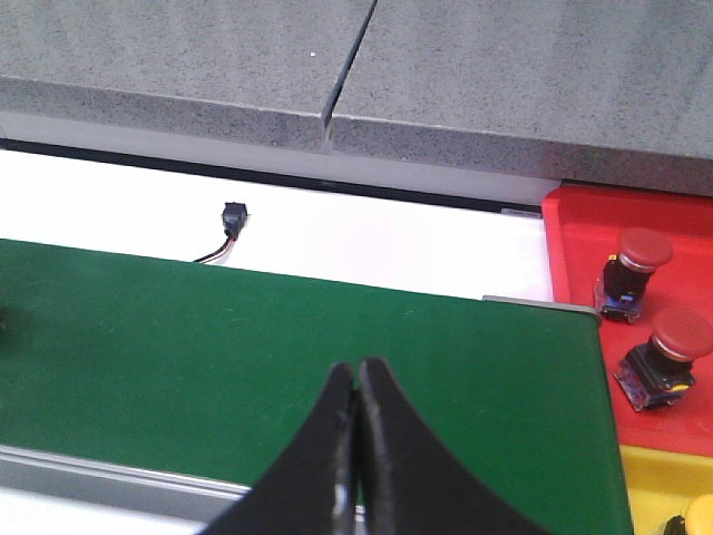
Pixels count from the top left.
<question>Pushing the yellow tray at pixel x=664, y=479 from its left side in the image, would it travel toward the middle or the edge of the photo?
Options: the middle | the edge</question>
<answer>the edge</answer>
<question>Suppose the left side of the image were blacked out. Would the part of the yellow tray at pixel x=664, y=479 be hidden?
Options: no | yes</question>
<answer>no</answer>
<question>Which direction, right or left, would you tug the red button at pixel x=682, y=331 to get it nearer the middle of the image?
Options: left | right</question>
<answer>left</answer>
